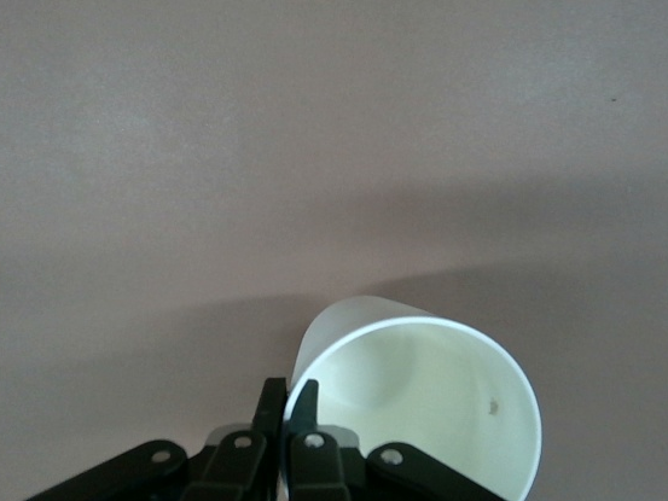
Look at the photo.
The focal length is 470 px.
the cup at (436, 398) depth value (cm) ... 21
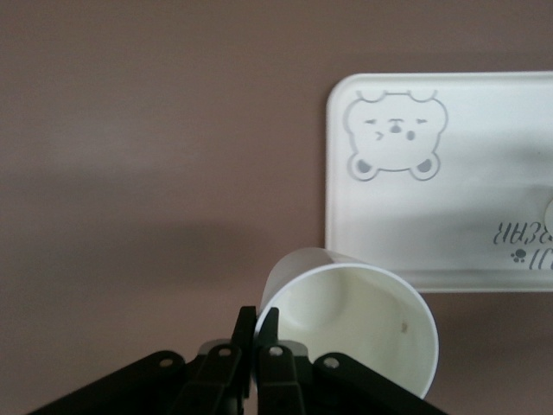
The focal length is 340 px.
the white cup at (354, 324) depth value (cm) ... 21
